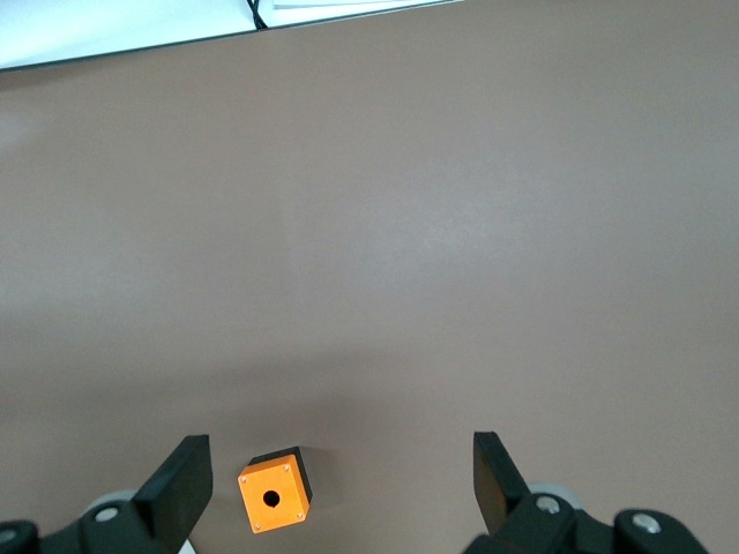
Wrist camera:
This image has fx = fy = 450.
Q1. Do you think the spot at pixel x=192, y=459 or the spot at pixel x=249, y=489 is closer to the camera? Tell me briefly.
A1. The spot at pixel x=192, y=459 is nearer the lens.

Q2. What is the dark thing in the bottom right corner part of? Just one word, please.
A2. Gripper

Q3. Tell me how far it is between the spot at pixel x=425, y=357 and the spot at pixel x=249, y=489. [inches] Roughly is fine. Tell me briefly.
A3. roughly 11 in

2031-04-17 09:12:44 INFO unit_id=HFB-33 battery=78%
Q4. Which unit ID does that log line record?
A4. The log line records the unit ID HFB-33.

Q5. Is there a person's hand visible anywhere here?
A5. No, there is no hand in view.

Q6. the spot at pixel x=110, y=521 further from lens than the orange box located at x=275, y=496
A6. No

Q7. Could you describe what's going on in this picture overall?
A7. A plain, slightly shiny beige-grey surface fills most of the view, with a small orange and black block resting on it near the bottom. Two black gripper fingers reach in from the lower left and lower right. A bright white area with a bit of black cable shows at the top left.

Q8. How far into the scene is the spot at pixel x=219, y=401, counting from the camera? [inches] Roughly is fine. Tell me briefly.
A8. It's 25 in away.

